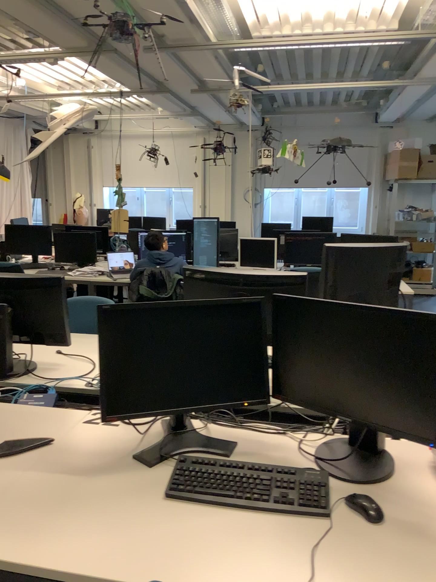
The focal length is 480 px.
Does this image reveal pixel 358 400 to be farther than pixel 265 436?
No

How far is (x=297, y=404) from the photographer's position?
1.61 meters

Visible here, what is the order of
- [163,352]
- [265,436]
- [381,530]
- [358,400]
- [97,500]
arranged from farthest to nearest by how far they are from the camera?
[265,436] → [163,352] → [358,400] → [97,500] → [381,530]

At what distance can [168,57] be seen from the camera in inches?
171

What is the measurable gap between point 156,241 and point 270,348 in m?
3.26

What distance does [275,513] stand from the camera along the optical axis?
128cm

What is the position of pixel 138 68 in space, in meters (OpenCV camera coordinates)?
(-0.76, -2.09, 4.68)

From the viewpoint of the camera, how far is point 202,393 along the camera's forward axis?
157 cm

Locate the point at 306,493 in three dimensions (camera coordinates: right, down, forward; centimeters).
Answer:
(24, 57, 131)

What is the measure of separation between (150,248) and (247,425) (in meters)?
3.21

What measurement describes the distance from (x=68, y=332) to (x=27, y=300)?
2.11ft

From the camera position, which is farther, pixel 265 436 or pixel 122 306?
pixel 265 436

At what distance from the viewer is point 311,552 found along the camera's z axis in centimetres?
114

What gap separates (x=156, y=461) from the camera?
1.52m

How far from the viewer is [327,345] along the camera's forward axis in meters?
1.50

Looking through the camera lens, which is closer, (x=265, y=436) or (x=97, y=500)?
(x=97, y=500)

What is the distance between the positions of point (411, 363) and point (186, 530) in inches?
28.9

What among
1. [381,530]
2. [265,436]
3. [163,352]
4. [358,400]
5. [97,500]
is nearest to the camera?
[381,530]

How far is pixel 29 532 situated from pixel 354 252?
153 cm

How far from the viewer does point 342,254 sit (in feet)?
6.68

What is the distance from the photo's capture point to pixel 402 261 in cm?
210

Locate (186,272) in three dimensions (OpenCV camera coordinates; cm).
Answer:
(-14, -5, 221)

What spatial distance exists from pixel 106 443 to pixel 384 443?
0.93 m
